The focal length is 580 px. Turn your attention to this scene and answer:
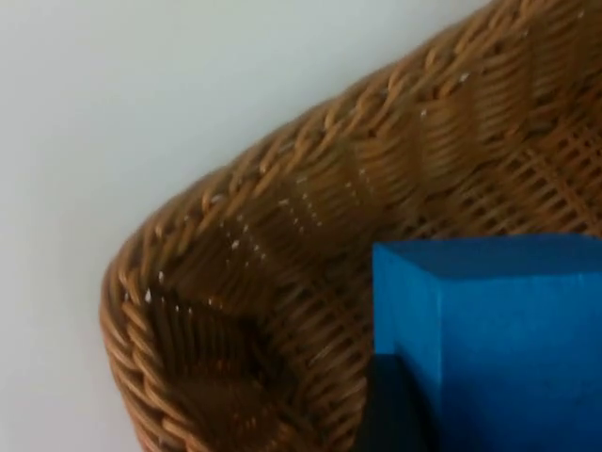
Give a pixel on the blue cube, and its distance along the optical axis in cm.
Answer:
[499, 340], 9.0 cm

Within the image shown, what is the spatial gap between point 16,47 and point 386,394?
246 millimetres

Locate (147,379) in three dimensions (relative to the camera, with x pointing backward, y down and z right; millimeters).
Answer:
(-153, 38, -41)

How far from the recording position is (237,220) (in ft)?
0.584

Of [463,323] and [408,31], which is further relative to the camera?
[408,31]

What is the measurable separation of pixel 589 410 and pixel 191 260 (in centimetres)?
11.4

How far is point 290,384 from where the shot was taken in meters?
0.203

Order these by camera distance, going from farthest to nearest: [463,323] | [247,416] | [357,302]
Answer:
[357,302], [247,416], [463,323]

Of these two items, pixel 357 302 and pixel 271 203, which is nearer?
pixel 271 203

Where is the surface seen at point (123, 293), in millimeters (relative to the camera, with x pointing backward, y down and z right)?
(-162, 16, -51)

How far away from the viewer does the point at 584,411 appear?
3.62 inches

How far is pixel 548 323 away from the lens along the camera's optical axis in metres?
0.090

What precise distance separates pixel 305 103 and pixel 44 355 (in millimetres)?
145

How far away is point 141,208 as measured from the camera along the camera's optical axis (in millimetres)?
237

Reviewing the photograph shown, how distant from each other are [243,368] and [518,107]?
13.7 centimetres

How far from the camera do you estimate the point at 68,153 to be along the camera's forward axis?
24.6cm

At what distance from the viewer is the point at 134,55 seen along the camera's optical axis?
259 mm

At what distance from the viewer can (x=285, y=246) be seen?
199 mm
